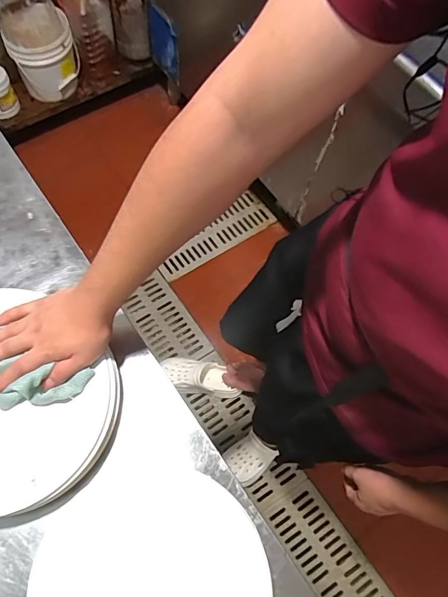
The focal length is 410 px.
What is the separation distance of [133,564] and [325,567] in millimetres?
993

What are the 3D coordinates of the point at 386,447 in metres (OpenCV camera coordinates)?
(0.194, 0.188, 0.505)

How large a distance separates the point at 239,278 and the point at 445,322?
1.31 m

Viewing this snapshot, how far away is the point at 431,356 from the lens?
0.29 metres

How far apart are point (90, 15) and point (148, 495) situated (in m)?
1.72

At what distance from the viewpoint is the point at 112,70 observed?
71.92 inches

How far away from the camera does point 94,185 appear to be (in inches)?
79.86

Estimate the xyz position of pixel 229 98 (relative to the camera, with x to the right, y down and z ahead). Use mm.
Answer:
(0, -139, 321)

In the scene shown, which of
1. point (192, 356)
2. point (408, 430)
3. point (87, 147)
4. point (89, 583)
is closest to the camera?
point (89, 583)

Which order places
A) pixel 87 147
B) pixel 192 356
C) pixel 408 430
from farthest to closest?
pixel 87 147, pixel 192 356, pixel 408 430

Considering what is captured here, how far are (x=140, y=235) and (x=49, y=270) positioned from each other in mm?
266

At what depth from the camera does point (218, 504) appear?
466 millimetres

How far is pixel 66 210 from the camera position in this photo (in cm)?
199.5

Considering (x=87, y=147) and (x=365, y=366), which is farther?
(x=87, y=147)

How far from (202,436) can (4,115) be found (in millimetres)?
1687

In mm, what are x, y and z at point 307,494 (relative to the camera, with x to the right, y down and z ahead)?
(254, 631, 1257)

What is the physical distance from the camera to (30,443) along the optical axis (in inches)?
17.23

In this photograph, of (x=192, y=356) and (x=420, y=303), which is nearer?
(x=420, y=303)

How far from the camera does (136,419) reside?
20.01 inches

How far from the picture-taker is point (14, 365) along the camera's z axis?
1.513 feet

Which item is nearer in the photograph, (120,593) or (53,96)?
(120,593)

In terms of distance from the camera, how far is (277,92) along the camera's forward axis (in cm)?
31.0

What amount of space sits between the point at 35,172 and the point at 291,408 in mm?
1682
